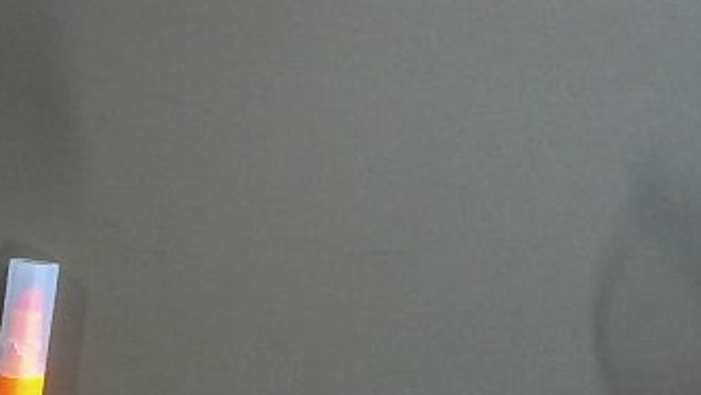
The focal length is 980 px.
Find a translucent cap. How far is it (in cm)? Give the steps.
Location: (32, 280)
Endpoints: (19, 377), (34, 261)
Span in the image = sqrt((34 - 19)**2 + (377 - 261)**2) = 117 px
True span ~ 3.7 cm
Distance from the camera = focal length * true span / span in the image = 980 * 3.7 / 117 = 31.0 cm
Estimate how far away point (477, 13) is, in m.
0.34
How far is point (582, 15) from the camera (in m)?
0.34
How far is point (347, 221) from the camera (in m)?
0.33
